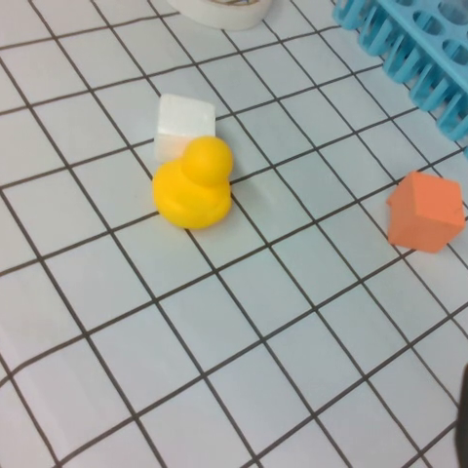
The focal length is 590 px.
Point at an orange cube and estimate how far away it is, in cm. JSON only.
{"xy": [425, 212], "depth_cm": 36.1}
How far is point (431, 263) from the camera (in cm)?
38.6
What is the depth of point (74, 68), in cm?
38.3
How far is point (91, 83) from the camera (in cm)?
38.1
